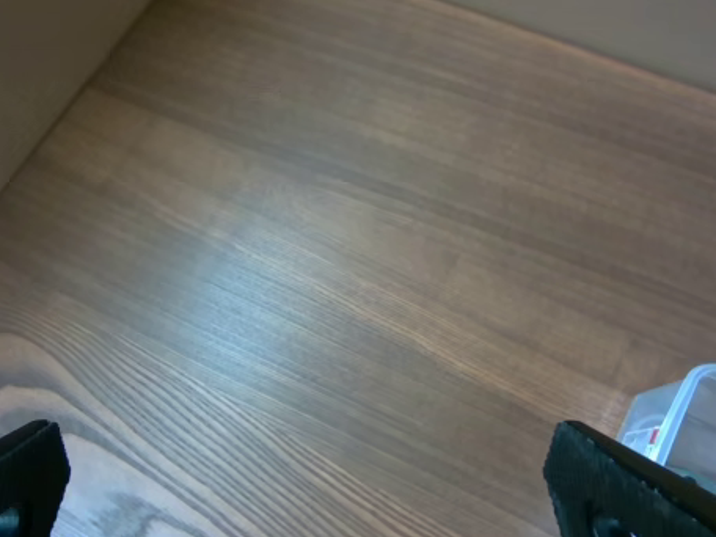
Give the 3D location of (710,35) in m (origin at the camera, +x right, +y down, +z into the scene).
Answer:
(0.330, -0.219, 0.505)

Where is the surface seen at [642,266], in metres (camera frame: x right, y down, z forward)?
(0.260, -0.002, 0.490)

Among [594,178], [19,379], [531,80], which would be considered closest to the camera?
[19,379]

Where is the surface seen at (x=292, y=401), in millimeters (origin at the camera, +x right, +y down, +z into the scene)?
(-59, 118, 452)

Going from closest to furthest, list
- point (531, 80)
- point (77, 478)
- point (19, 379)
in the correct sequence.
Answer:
1. point (77, 478)
2. point (19, 379)
3. point (531, 80)

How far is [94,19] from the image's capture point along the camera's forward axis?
1.759 feet

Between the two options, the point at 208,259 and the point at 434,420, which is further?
the point at 208,259

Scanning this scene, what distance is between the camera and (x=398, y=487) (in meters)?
0.43

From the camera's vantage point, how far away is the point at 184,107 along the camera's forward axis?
55.5cm

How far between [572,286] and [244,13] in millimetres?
477

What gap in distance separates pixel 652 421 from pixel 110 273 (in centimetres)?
48.8

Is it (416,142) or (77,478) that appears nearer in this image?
(77,478)

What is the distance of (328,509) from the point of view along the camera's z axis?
423mm

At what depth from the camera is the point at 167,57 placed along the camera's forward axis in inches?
22.77

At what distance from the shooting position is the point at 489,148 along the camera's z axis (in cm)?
53.3

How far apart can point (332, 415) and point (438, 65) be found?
38.9 cm

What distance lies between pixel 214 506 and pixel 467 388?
23.9cm

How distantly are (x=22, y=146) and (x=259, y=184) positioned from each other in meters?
0.27

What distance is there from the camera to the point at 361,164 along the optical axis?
52.9 centimetres

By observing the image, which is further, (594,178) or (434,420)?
(594,178)

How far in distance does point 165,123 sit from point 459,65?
0.33 metres

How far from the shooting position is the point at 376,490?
0.43 meters

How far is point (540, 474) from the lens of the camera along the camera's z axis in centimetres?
43.2
